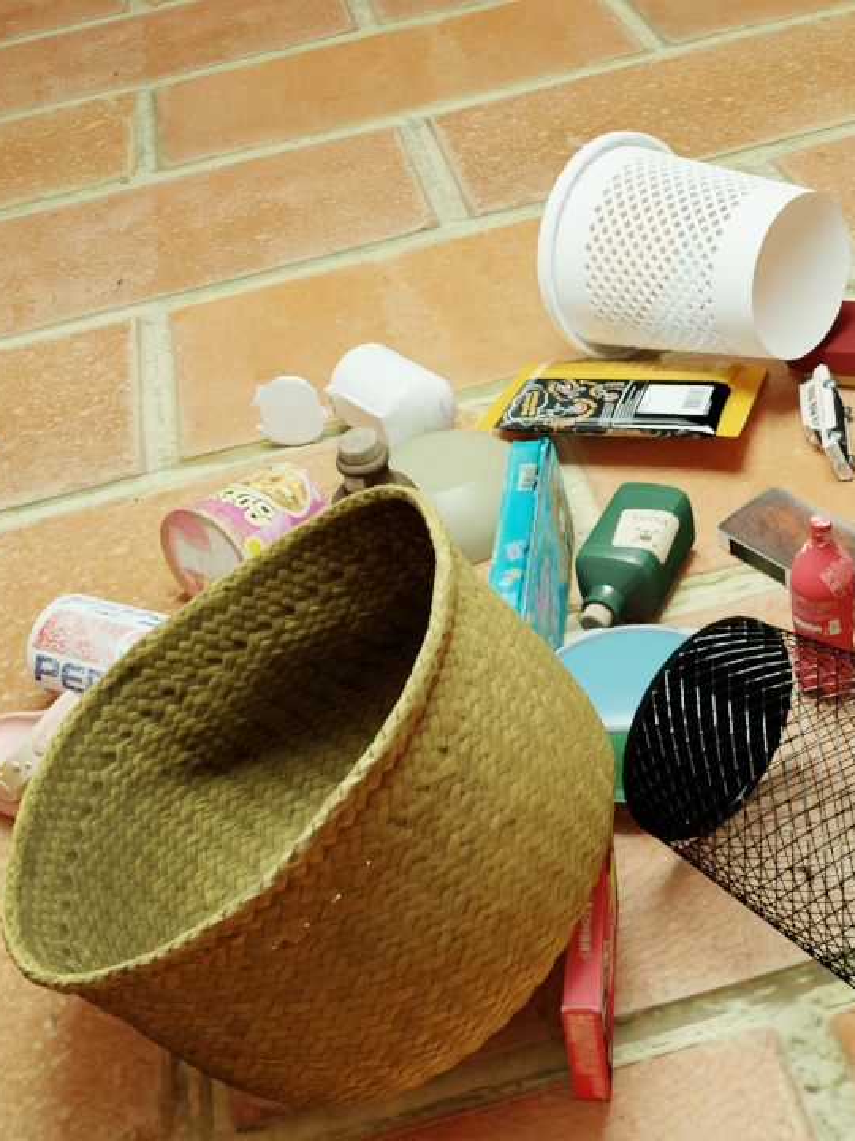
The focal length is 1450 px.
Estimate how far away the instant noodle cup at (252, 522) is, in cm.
114.3
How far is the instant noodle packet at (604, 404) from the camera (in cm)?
123.4
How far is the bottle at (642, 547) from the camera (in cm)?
105.7
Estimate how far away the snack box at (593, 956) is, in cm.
79.8
